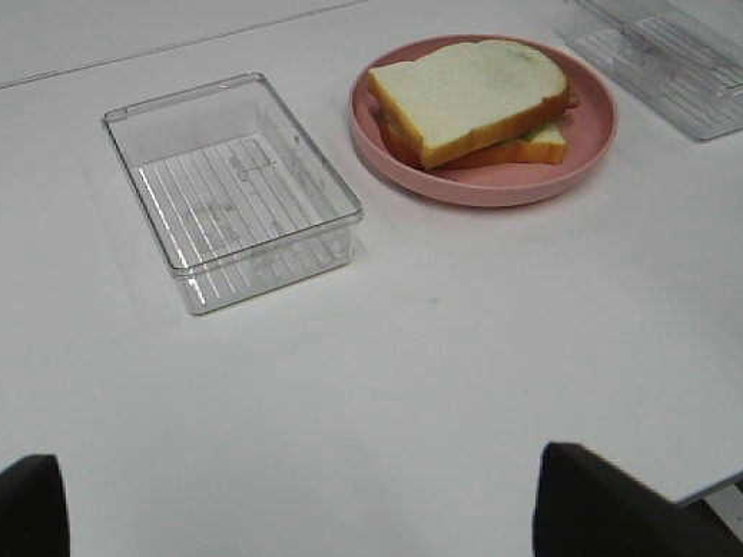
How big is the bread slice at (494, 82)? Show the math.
Actual size ≈ 13.7 cm
Edge pixels: (392, 121), (553, 61)
Size in pixels = √((553 − 392)² + (121 − 61)²) = 172 px
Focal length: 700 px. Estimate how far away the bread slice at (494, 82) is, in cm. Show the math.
Depth = focal length × actual size / size in pixels = 700 × 13.7 / 172 = 55.8 cm
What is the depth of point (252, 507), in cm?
37.8
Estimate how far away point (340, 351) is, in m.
0.445
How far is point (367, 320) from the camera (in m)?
0.462
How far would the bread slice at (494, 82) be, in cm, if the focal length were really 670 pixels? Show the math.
Depth = focal length × actual size / size in pixels = 670 × 13.7 / 172 = 53.4 cm
